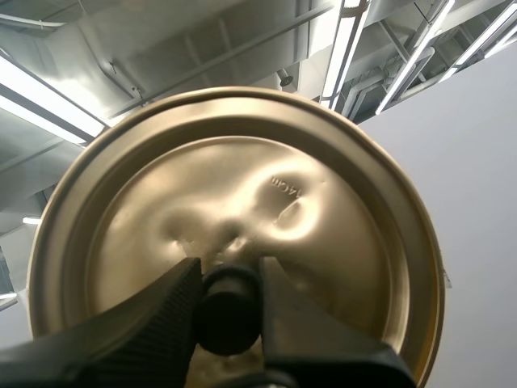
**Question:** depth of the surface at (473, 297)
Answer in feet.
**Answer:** Maybe 1.6 feet.

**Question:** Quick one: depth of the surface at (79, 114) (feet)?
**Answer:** The depth is 4.0 feet.

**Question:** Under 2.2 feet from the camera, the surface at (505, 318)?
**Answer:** Yes.

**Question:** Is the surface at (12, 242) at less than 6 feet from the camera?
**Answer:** No.

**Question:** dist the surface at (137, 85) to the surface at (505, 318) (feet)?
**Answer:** Somewhere around 7.3 feet.

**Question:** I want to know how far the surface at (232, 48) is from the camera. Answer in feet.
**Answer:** Around 6.9 feet.

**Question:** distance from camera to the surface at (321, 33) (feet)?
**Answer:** That's 7.2 feet.

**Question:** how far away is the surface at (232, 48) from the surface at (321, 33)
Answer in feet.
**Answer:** Estimated: 2.1 feet.

